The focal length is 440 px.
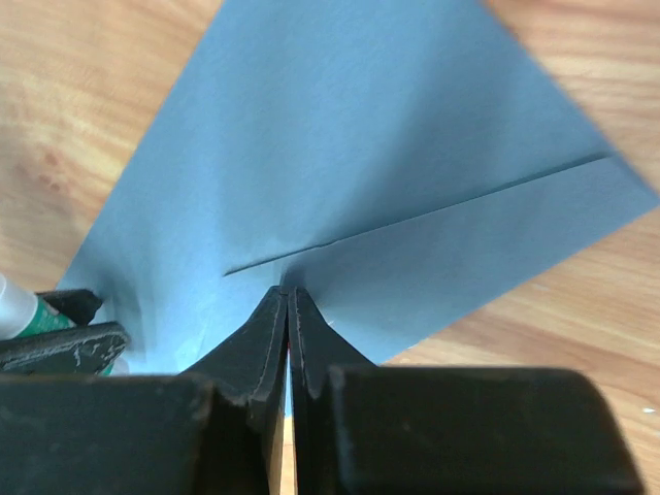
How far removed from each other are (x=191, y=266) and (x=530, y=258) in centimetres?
11.1

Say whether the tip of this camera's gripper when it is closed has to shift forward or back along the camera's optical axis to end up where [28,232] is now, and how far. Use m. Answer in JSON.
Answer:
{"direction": "forward", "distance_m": 0.031}

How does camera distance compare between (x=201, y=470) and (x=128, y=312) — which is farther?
(x=128, y=312)

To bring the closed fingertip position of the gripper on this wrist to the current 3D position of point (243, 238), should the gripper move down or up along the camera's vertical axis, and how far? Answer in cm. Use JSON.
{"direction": "up", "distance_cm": 2.0}

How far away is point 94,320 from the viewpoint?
0.619 feet

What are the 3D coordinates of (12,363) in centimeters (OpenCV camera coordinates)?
(-10.0, 3.7, 13.1)

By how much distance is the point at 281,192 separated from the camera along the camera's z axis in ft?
0.443

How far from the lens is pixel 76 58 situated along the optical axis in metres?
0.134

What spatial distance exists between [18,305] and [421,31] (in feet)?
0.475

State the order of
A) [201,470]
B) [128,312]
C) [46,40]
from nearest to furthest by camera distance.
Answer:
[201,470]
[46,40]
[128,312]

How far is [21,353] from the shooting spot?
133 millimetres

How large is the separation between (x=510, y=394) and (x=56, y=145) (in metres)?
0.171

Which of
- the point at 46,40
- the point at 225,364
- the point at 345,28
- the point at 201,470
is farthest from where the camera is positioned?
the point at 46,40

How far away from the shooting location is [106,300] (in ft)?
0.597

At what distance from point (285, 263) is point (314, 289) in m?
0.013

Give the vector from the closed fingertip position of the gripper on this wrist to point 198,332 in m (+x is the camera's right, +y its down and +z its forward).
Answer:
(-0.034, 0.017, 0.026)

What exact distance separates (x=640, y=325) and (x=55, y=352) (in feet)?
0.582

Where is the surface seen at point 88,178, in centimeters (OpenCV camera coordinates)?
(-9.0, -2.5, 15.6)

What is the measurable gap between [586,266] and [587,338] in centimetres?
2.3

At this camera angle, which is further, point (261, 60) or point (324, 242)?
point (324, 242)

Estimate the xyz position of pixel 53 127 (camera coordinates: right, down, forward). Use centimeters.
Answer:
(-9.9, -4.3, 14.9)

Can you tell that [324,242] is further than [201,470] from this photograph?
Yes

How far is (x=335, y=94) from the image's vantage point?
11.8cm

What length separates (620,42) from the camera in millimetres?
98

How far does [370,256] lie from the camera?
0.136 meters

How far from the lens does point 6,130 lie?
156 mm

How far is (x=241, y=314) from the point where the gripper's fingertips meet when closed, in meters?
0.021
